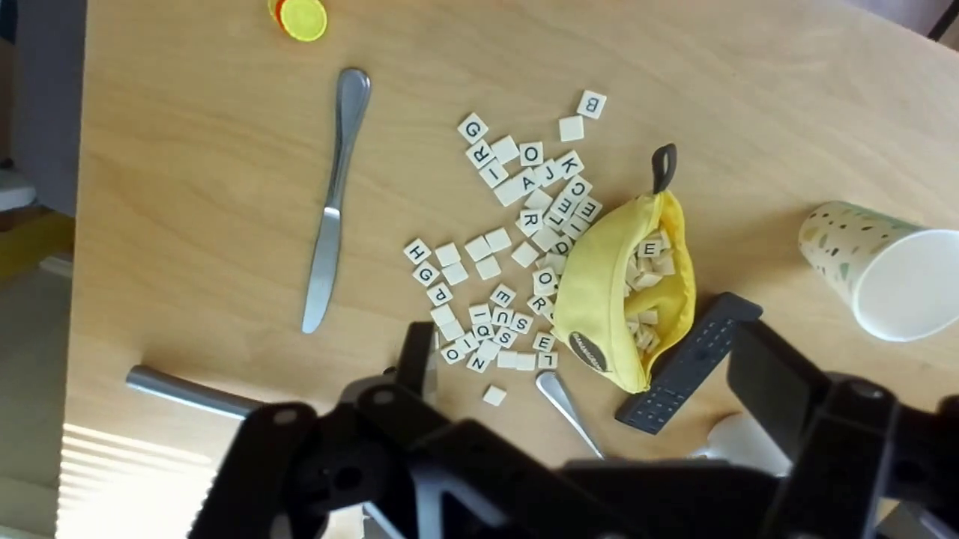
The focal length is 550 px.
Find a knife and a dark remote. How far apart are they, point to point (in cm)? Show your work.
Knife: at (333, 202), depth ≈ 47.5 cm
Dark remote: at (686, 367), depth ≈ 52.0 cm
Gap in the image plane ≈ 35.5 cm
Depth gap = 52.0 − 47.5 = 4.5 cm
Distance = √(gap in the image plane² + depth gap²) = √(35.5² + 4.5²) = 35.8 cm
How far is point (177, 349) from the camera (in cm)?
54.9
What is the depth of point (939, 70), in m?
0.429
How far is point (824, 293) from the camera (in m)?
0.510
